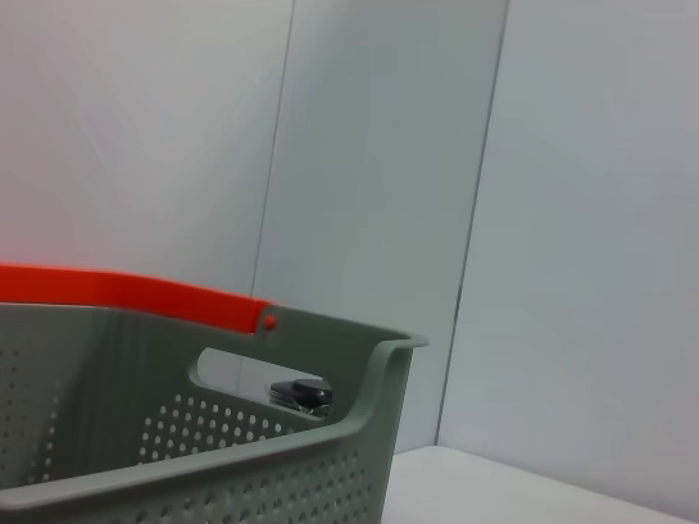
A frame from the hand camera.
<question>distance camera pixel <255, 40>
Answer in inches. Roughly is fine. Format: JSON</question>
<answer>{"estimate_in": 25}</answer>
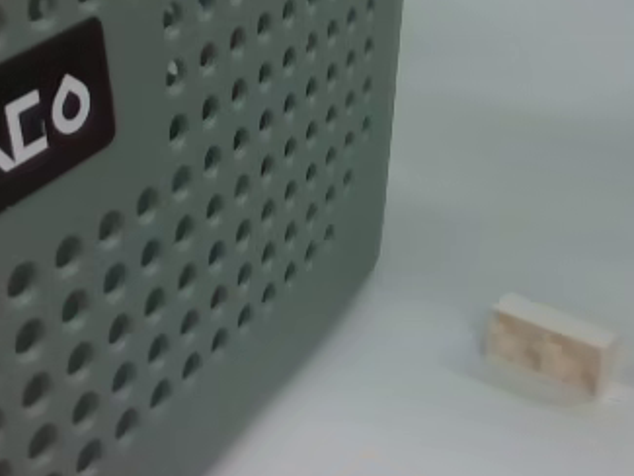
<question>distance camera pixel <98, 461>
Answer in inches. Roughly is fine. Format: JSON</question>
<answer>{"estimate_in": 8}</answer>
